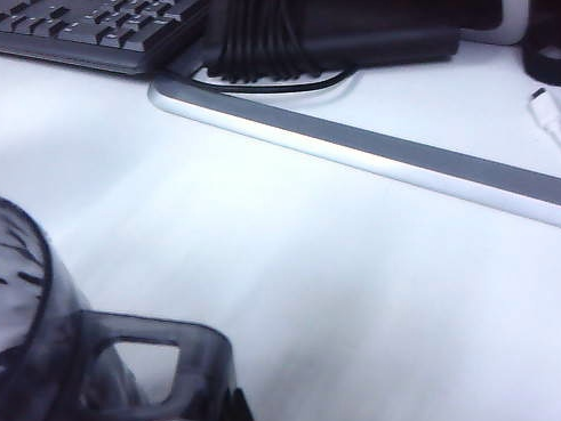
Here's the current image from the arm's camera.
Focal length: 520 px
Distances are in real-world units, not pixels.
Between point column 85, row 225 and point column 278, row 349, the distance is 11.6 centimeters.
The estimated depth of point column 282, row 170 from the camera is 25.4 centimeters.
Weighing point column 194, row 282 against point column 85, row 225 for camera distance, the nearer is point column 194, row 282.
